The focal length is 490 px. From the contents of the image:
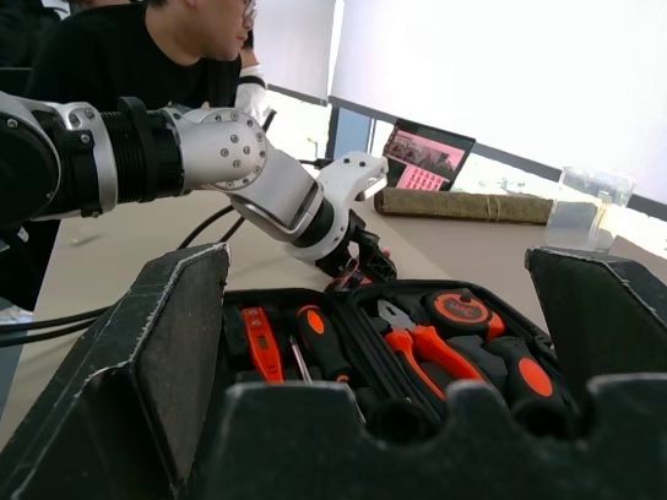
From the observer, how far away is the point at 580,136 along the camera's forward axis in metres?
0.895

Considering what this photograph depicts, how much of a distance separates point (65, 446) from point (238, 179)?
279mm

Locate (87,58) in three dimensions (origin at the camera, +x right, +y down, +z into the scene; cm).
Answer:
(-45.0, -35.3, 89.2)

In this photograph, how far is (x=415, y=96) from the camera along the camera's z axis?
4.101ft

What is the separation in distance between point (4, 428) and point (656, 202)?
908 millimetres

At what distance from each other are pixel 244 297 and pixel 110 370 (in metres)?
0.314

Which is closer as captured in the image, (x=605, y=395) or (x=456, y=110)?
(x=605, y=395)

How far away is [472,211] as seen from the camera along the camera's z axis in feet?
2.323

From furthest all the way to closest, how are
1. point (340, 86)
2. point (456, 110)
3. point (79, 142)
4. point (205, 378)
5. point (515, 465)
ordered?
1. point (340, 86)
2. point (456, 110)
3. point (79, 142)
4. point (205, 378)
5. point (515, 465)

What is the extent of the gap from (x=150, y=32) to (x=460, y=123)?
0.689 meters

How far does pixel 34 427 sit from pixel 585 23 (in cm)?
104.8

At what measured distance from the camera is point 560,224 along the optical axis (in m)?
0.635

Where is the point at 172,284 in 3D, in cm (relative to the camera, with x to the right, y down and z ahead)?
(-2.4, 0.5, 7.2)

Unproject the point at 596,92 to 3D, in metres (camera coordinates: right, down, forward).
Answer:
(0.481, -0.289, 0.863)

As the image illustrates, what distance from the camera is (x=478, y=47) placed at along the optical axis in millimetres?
1067

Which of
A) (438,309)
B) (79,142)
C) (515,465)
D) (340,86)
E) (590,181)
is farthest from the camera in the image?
(340,86)

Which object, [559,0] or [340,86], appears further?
[340,86]

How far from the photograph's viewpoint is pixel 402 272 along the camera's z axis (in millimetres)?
528

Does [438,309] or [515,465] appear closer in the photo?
[515,465]

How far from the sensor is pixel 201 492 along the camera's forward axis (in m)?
0.043

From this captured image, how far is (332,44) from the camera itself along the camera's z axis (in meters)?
1.516

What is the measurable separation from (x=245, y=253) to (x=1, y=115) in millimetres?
302

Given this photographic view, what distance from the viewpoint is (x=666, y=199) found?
792 mm
